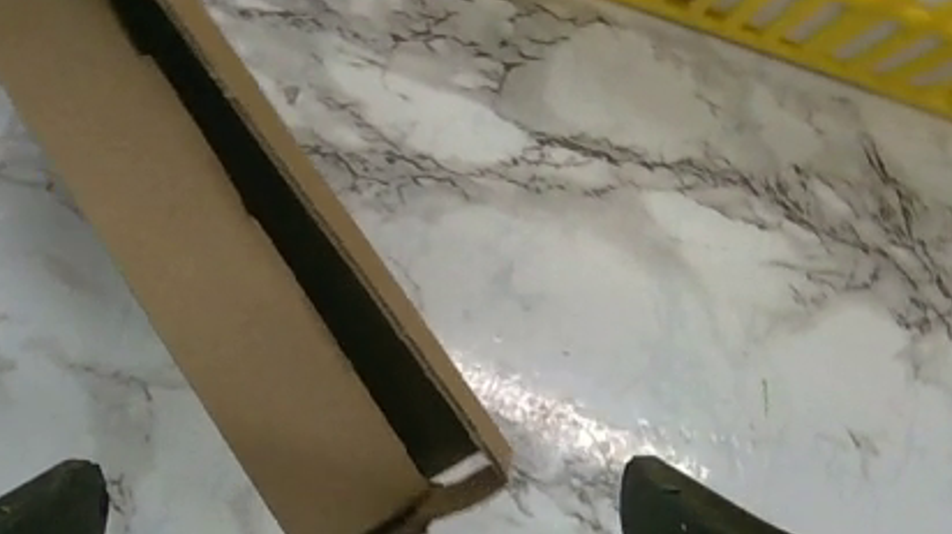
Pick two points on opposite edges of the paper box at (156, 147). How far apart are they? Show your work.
Physical span ≈ 4.3 cm
Endpoints: (77, 200), (256, 81)
Span in the image = √((256 − 77)² + (200 − 81)²) = 215 px
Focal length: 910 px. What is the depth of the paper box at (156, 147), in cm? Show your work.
Depth = focal length × physical span ÷ span in the image = 910 × 4.3 ÷ 215 = 18.2 cm
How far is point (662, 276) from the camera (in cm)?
32.9
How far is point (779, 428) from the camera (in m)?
0.330
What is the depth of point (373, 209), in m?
0.322
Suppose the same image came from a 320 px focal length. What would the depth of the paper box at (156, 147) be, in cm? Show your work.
Depth = focal length × physical span ÷ span in the image = 320 × 4.3 ÷ 215 = 6.4 cm
